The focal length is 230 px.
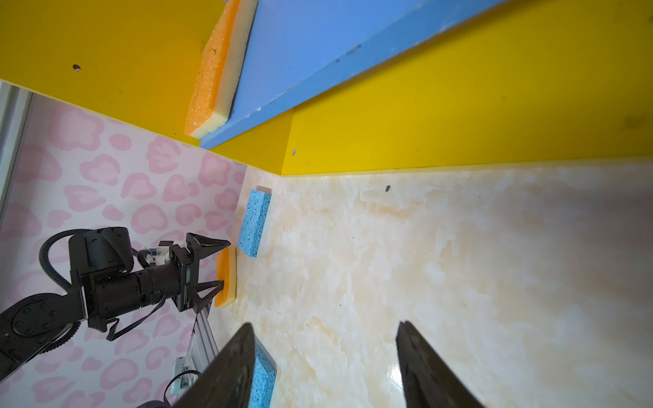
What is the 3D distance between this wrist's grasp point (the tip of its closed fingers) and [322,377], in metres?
0.205

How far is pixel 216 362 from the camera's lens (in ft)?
0.236

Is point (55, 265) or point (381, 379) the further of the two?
point (55, 265)

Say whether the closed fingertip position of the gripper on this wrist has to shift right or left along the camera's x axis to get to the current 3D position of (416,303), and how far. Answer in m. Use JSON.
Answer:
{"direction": "right", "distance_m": 0.078}

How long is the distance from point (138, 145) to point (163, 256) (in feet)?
0.858

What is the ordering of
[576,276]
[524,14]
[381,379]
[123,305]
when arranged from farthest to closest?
[123,305]
[381,379]
[524,14]
[576,276]

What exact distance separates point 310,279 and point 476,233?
0.202 meters

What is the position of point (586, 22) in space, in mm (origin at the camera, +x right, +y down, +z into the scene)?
(155, -102, 135)

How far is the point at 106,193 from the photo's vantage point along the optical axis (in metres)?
0.501

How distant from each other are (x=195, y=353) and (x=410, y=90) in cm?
72.8

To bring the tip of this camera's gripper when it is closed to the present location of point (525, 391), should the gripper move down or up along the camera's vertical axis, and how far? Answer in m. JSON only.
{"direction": "down", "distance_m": 0.052}

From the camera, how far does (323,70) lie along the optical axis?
3.96 inches

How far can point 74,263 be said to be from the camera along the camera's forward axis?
319 mm

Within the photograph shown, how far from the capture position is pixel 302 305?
1.000 ft

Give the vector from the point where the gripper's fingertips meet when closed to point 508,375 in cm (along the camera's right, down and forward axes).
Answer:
(11.5, 4.8, 4.6)

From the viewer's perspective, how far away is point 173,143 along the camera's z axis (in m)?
0.559

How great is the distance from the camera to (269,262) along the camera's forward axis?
0.395m

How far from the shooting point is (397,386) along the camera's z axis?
0.623 feet

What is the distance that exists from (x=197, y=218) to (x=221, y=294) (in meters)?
0.230

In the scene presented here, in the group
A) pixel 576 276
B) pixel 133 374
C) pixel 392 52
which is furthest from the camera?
pixel 133 374

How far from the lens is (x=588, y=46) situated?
0.437 feet

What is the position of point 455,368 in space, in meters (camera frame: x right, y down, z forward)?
(0.093, 0.109, 0.162)

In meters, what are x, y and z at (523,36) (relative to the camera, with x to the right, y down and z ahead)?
(0.138, -0.110, 0.159)

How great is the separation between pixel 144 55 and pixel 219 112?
6.78 inches

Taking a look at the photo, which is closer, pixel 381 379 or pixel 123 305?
pixel 381 379

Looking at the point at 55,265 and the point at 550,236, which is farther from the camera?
the point at 55,265

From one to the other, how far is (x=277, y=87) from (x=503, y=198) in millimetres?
167
